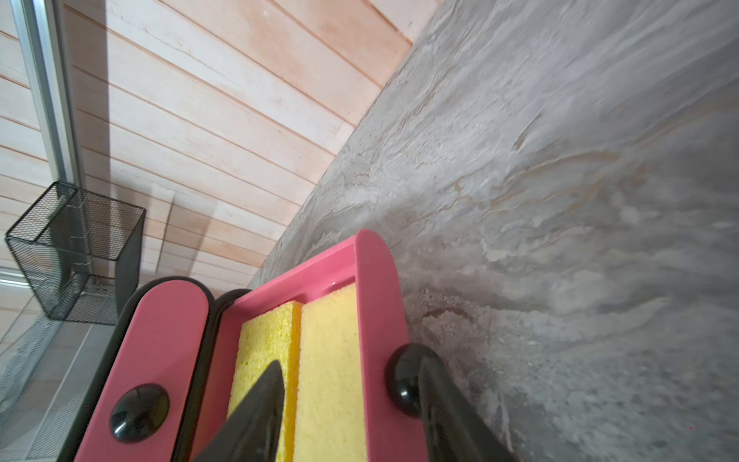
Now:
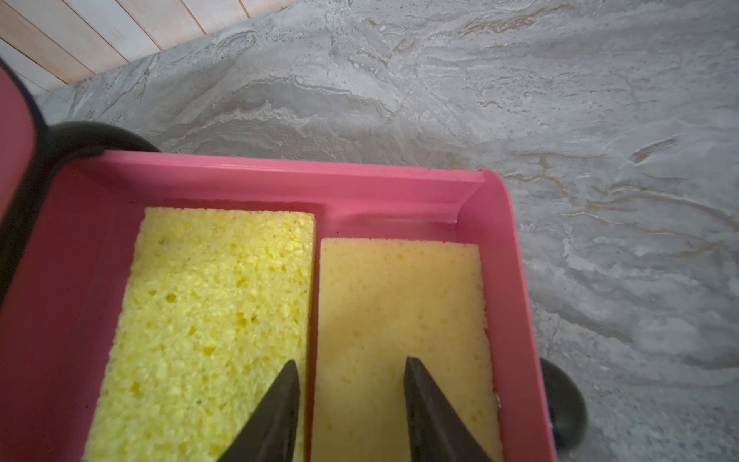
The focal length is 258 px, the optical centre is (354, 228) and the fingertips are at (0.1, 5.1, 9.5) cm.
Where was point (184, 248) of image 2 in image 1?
[251, 338]
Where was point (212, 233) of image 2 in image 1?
[259, 327]
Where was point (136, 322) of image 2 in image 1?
[237, 378]
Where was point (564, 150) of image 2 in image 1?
[468, 170]
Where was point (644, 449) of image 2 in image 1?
[584, 417]
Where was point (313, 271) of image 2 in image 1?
[293, 332]
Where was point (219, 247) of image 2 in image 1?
[261, 333]
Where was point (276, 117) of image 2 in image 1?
[327, 239]
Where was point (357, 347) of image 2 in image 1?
[315, 363]
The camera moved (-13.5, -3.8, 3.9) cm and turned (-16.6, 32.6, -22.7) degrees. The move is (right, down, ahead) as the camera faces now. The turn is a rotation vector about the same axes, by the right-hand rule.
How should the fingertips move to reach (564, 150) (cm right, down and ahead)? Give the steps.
Same point in image 1: (468, 170)
Lens distortion: small
With the camera's turn undone = (468, 170) rotated by (16.6, -32.6, 22.7) degrees = (348, 116)
Shift in x = 348 - 564 = -216 px
Pixels from centre = 348 - 354 = -6 px
Depth = (focal length * move right - pixels from centre * move ahead) / shift = (258 * (-13.5) - (-6) * 3.9) / (-216) = (-3483 - (-23.4)) / (-216) = -3459.6 / (-216) = 16.0 cm
Right of the camera: about 13.1 cm
Down from the camera: about -4.5 cm
Offset = (right, down, depth) - fingertips = (13.1, -4.5, 16.0) - (0.1, 5.1, 9.5) = (13.0, -9.6, 6.5) cm
Would the fingertips close on that exact spot? no
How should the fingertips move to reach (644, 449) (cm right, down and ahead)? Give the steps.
Same point in image 1: (584, 417)
Lens distortion: small
With the camera's turn undone = (584, 417) rotated by (16.6, -32.6, 22.7) degrees = (337, 323)
Shift in x = 337 - 644 = -307 px
Pixels from centre = 337 - 354 = -17 px
Depth = (focal length * move right - pixels from centre * move ahead) / shift = (258 * (-13.5) - (-17) * 3.9) / (-307) = (-3483 - (-66.3)) / (-307) = -3416.7 / (-307) = 11.1 cm
Right of the camera: about 12.5 cm
Down from the camera: about 8.9 cm
Offset = (right, down, depth) - fingertips = (12.5, 8.9, 11.1) - (0.1, 5.1, 9.5) = (12.4, 3.8, 1.6) cm
Would the fingertips close on that exact spot? no
